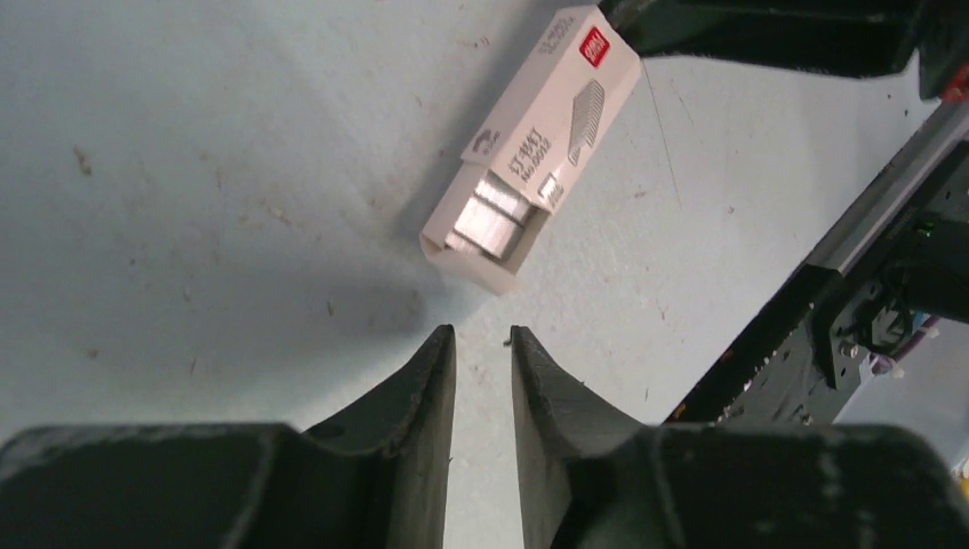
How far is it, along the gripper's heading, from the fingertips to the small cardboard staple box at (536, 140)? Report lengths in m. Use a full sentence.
Only counting the approach direction, the small cardboard staple box at (536, 140) is forward of the fingertip plane by 0.035 m.
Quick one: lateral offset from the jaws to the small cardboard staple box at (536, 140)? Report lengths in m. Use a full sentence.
Centering the tool tip on the small cardboard staple box at (536, 140) calls for a sideways translation of 0.015 m to the right.
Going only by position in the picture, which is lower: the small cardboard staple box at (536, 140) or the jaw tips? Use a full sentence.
In the picture, the jaw tips appear lower than the small cardboard staple box at (536, 140).
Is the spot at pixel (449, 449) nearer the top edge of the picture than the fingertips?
No.
